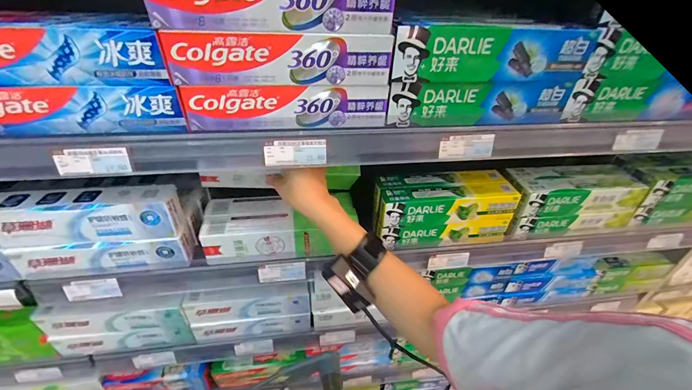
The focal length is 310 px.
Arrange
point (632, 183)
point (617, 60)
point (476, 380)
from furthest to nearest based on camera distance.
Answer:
point (632, 183) → point (617, 60) → point (476, 380)

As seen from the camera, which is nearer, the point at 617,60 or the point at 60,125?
the point at 60,125

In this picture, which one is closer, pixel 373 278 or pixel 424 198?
pixel 373 278

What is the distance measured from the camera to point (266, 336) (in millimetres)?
638

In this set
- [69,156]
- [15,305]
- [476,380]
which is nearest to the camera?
[476,380]

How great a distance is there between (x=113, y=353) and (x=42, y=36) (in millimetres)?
568

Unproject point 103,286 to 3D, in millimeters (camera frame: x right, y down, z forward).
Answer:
(-368, 139, 476)

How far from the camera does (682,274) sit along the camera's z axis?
2.691 feet

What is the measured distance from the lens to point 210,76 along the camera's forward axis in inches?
12.66

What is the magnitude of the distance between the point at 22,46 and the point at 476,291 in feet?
2.587

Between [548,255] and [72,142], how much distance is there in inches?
30.09

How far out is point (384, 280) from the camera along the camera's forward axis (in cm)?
39.6

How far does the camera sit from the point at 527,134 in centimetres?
43.9

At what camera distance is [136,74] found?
311 mm

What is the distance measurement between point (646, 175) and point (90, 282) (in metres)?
1.000

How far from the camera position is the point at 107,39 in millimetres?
290

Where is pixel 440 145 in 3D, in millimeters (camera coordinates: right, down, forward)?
(124, -65, 414)

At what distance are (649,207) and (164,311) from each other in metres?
0.918

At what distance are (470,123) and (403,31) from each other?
0.154 m

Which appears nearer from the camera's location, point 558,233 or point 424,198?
point 424,198

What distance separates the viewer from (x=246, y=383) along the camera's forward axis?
0.749m

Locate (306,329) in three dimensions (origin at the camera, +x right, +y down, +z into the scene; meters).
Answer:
(-0.081, 0.275, 0.644)

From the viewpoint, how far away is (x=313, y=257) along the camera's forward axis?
0.509m
